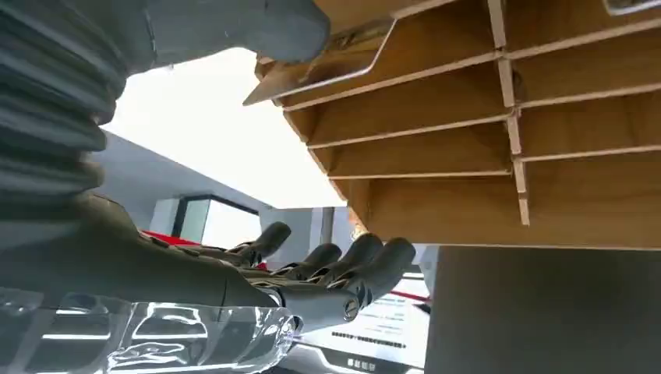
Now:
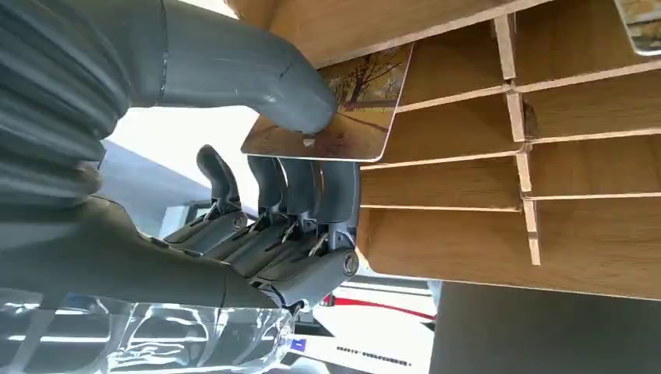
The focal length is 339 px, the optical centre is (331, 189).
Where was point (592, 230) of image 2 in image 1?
[576, 190]
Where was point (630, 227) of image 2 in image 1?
[611, 186]
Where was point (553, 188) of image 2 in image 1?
[541, 150]
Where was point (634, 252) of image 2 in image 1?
[613, 208]
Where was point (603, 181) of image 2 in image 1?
[585, 140]
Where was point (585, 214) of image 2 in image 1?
[570, 177]
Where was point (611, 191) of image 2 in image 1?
[592, 149]
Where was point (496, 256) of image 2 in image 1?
[489, 219]
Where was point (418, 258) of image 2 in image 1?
[417, 225]
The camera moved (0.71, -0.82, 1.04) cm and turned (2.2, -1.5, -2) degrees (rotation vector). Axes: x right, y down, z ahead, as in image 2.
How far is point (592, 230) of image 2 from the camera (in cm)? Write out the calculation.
In image 1: (576, 190)
Lens distortion: small
Without the rotation = (576, 190) rotated by (-2.2, 1.5, 2) degrees = (590, 212)
Disparity in y = 212 - 230 = -18 px
Pixels from centre = 212 - 189 = 23 px
Depth = (focal length * move down - pixels from centre * move ahead) / disparity = (339 * (-0.82) - 23 * 1.04) / (-18) = (-277.98 - 23.92) / (-18) = -301.9 / (-18) = 16.8 cm
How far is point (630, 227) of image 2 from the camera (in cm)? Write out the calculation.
In image 1: (611, 186)
Lens distortion: small
Without the rotation = (611, 186) rotated by (-2.2, 1.5, 2) degrees = (626, 209)
Disparity in y = 209 - 227 = -18 px
Pixels from centre = 209 - 189 = 20 px
Depth = (focal length * move down - pixels from centre * move ahead) / disparity = (339 * (-0.82) - 20 * 1.04) / (-18) = (-277.98 - 20.8) / (-18) = -298.78 / (-18) = 16.6 cm
